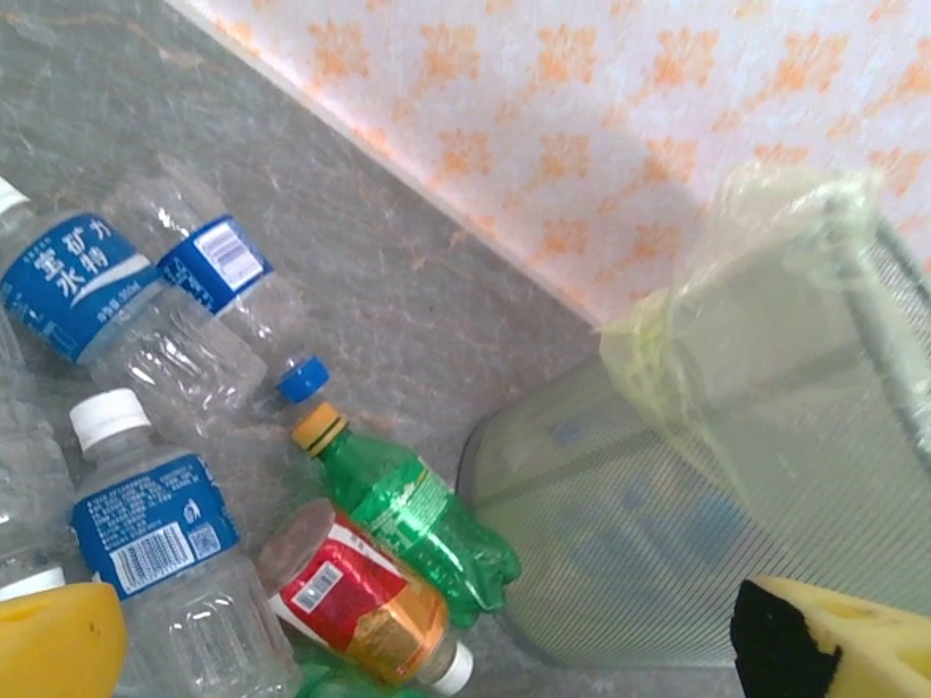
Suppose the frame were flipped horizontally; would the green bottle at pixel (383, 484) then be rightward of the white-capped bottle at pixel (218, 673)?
No.
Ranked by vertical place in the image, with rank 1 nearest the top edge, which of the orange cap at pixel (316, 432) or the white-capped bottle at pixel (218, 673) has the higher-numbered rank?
The white-capped bottle.
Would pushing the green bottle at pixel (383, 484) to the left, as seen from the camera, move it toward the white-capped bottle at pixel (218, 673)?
Yes.
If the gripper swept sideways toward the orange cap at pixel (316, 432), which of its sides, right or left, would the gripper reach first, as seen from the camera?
Right.
